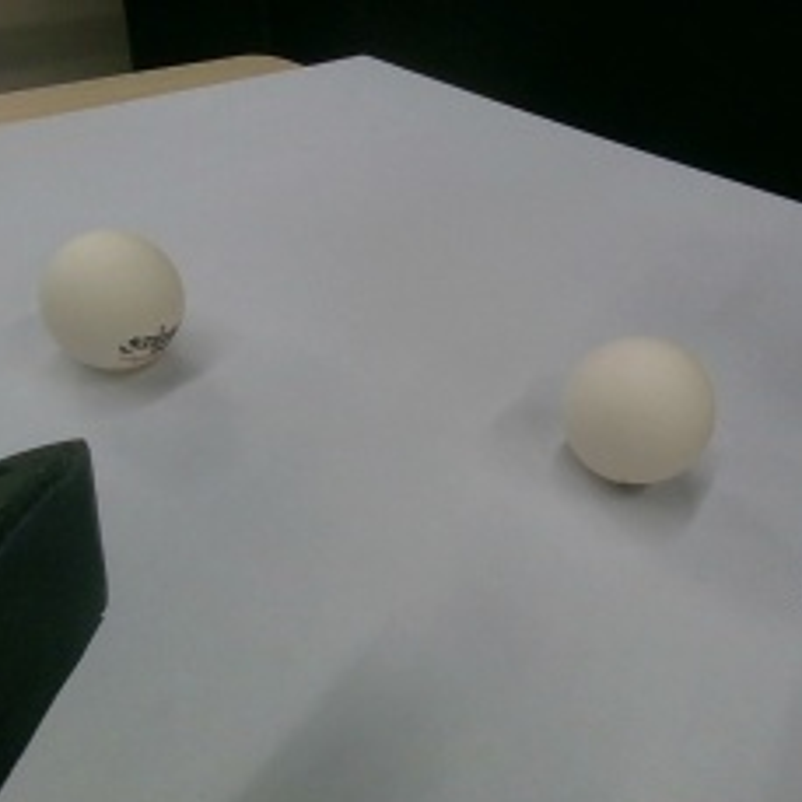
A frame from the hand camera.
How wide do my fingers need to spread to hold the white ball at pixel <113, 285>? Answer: approximately 4 cm
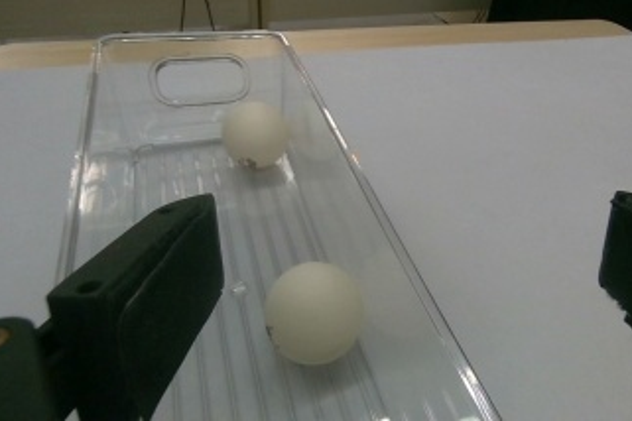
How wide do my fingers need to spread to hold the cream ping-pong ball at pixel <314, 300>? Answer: approximately 4 cm
